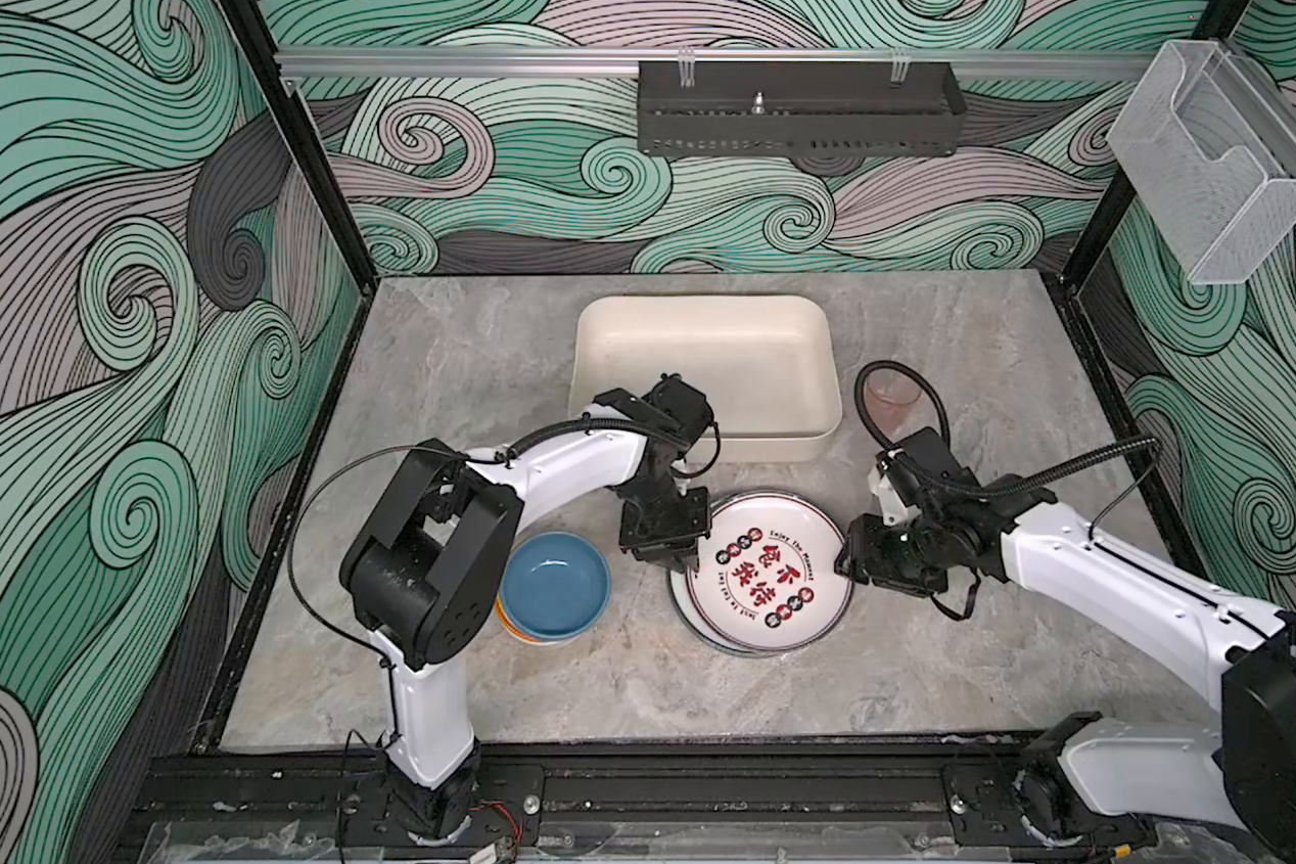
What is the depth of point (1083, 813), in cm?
63.3
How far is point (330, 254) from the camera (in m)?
1.179
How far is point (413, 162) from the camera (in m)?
1.130
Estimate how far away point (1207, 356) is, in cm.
98.2
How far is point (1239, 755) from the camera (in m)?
0.437
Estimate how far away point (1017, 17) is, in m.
0.959
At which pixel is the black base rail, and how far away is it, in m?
(203, 792), 0.762 m
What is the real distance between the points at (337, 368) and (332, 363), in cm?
1.4
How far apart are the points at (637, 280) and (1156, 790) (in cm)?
93.3
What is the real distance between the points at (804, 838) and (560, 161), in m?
0.914
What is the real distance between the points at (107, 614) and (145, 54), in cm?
56.9
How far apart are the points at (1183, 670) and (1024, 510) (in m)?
0.152
